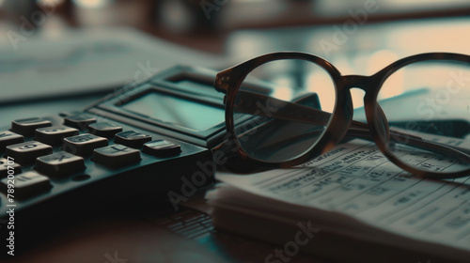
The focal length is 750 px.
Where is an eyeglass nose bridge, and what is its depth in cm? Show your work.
Location: (357, 82)
Endpoints: (341, 81), (373, 82)
Size in the image = √((373 − 341)² + (82 − 81)²) = 32 px
Real size ≈ 1.4 cm
Depth = focal length × real size ÷ size in the image = 750 × 1.4 ÷ 32 = 32.8 cm
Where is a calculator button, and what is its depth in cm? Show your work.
Location: (59, 163)
Endpoints: (36, 164), (84, 162)
Size in the image = √((84 − 36)² + (164 − 162)²) = 48 px
Real size ≈ 1.8 cm
Depth = focal length × real size ÷ size in the image = 750 × 1.8 ÷ 48 = 28.1 cm
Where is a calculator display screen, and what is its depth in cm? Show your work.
Location: (176, 111)
Endpoints: (122, 104), (224, 119)
Size in the image = √((224 − 122)² + (119 − 104)²) = 103 px
Real size ≈ 4.9 cm
Depth = focal length × real size ÷ size in the image = 750 × 4.9 ÷ 103 = 35.7 cm
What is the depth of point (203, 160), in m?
0.312
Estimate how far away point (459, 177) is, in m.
0.295
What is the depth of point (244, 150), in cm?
31.7
